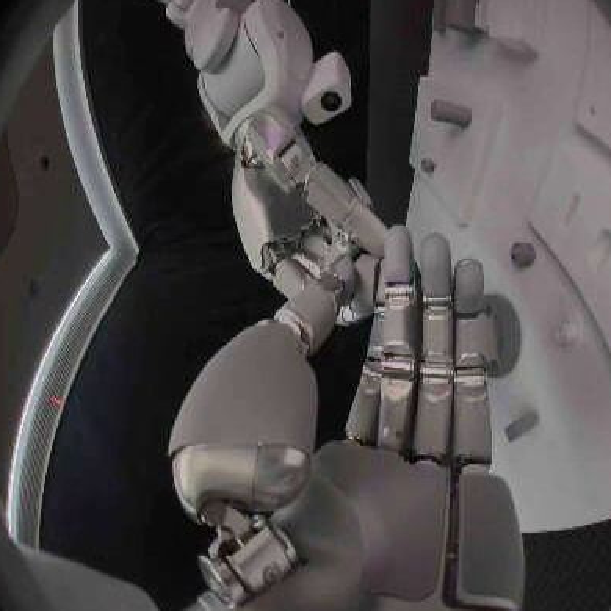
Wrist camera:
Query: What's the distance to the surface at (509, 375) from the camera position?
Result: ~11.9 cm
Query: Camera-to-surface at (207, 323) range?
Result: ~94.7 cm
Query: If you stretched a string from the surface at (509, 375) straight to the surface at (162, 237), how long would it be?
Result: ~188.9 cm
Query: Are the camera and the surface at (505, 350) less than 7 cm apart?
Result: no
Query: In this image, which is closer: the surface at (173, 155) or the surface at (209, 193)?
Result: the surface at (173, 155)
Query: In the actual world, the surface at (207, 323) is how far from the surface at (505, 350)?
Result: ~103.3 cm
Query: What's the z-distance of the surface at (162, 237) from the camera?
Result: ~143.0 cm
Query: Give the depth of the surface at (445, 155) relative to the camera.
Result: ~17.5 cm
